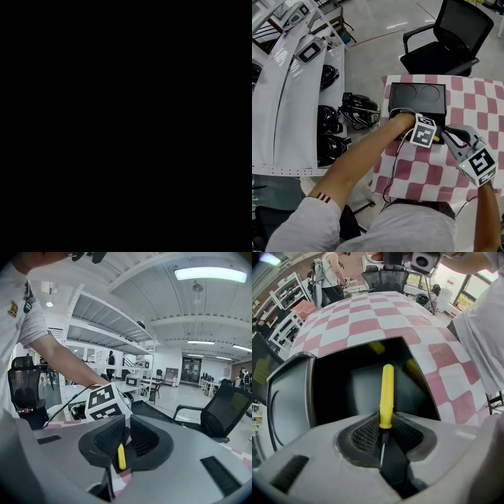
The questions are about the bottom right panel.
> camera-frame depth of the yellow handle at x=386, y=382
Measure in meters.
Close to 0.109 m.
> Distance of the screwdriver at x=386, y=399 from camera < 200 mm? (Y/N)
Y
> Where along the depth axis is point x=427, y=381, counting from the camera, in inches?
5.0 in or so.
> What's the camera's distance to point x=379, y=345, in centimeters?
It's 9.9 cm away.
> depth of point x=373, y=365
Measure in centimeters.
About 13.8 cm from the camera.
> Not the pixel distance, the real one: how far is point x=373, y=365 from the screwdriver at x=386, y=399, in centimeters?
approx 6.8 cm
